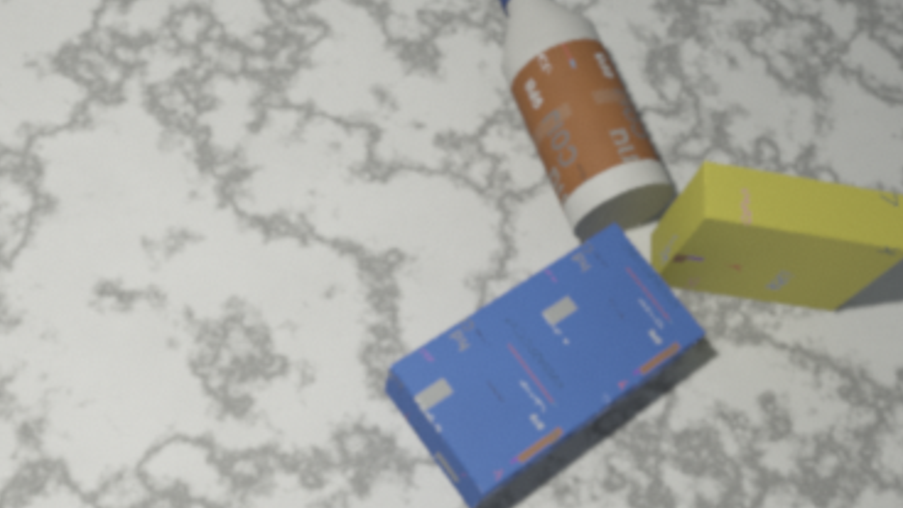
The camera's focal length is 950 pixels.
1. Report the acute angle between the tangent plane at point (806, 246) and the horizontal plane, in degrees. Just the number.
89
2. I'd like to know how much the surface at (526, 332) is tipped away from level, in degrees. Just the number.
0
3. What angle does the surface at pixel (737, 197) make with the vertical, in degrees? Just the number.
90
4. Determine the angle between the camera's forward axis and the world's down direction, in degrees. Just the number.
27
